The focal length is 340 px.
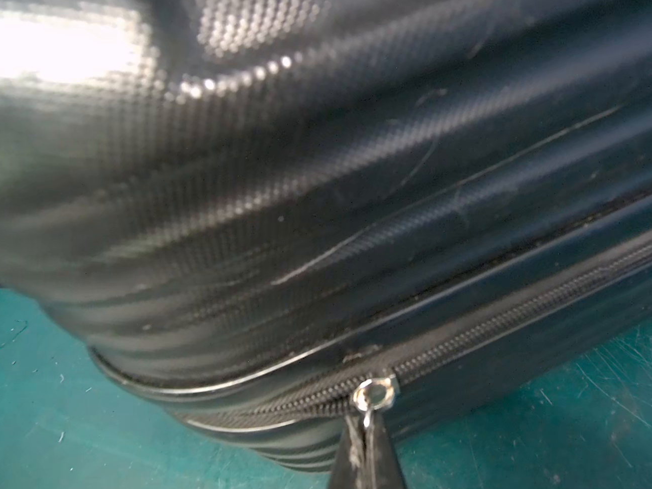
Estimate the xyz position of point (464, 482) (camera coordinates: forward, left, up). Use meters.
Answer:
(0.169, -0.074, -0.118)

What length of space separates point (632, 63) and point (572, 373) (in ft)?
0.619

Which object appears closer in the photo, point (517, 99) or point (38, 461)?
point (517, 99)

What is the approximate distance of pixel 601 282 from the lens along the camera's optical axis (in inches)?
3.81

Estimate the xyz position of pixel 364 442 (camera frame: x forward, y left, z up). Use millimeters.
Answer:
(86, -10, -49)

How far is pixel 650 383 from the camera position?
173 mm

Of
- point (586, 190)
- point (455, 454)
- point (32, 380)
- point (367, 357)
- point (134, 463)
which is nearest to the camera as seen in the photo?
point (586, 190)

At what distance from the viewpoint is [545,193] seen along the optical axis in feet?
0.236

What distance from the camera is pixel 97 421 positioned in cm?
25.3

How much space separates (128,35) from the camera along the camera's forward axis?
0.169 feet

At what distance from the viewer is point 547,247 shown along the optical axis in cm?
8.3

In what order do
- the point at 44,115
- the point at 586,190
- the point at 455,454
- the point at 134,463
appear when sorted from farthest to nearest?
the point at 134,463
the point at 455,454
the point at 586,190
the point at 44,115

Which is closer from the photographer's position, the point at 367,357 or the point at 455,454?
the point at 367,357

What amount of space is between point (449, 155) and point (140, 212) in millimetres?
55

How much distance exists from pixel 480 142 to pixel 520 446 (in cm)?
18.1

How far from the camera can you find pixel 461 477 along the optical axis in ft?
0.559

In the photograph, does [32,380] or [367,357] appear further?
[32,380]

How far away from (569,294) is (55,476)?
31.5 cm

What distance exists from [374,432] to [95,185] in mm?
80

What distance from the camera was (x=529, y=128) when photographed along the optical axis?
0.062m

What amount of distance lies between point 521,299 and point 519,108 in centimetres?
5.8

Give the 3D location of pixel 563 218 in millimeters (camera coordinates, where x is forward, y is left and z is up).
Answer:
(80, -60, 6)

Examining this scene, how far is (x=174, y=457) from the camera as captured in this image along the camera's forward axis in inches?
8.65
